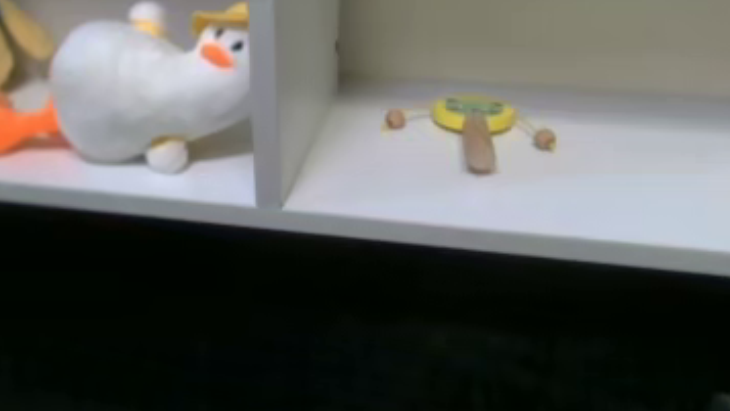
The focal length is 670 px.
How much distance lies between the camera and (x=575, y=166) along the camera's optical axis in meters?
0.387

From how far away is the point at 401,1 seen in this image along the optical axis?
482 millimetres

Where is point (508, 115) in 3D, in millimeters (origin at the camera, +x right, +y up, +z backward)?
(88, 56, -423)

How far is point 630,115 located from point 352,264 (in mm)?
212

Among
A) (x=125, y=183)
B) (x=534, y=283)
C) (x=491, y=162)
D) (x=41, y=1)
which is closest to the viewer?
(x=125, y=183)

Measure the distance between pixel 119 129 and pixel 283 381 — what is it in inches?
6.23

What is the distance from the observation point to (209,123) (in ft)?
1.147

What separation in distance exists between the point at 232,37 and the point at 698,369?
12.01 inches

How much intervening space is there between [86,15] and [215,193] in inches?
8.91

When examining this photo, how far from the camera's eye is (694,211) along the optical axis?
0.347m

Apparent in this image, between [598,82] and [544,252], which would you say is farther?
[598,82]

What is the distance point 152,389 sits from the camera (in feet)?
1.124

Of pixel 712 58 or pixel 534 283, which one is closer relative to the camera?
pixel 534 283

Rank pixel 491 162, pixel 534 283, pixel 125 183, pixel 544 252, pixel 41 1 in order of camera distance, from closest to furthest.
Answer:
1. pixel 544 252
2. pixel 125 183
3. pixel 491 162
4. pixel 534 283
5. pixel 41 1

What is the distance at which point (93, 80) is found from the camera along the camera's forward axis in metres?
0.335

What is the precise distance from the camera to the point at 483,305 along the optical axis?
415 millimetres

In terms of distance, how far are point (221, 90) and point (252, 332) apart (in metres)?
0.140

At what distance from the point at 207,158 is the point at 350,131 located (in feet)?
0.301

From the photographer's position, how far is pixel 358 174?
0.365 meters

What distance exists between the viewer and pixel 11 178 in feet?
1.138

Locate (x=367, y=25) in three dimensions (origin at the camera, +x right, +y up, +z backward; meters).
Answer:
(0.001, 0.133, -0.492)

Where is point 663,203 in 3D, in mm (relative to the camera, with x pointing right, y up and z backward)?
(151, 1, -352)

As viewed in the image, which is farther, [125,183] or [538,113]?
[538,113]
